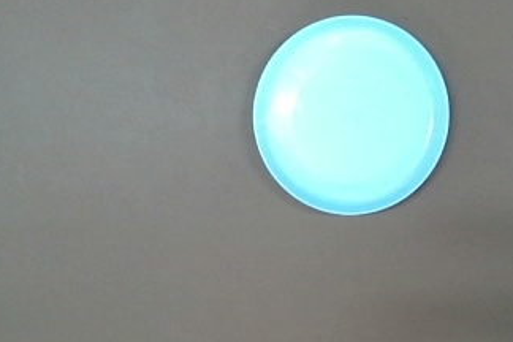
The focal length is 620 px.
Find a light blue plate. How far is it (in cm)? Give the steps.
Location: (350, 97)
Opposite edges: (351, 16), (351, 214)
Apparent size = 214 - 16 = 198 px
True size ≈ 18.6 cm
Depth = focal length * true size / apparent size = 620 * 18.6 / 198 = 58.2 cm
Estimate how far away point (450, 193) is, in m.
0.606
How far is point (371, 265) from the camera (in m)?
0.621
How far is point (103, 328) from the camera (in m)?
0.645
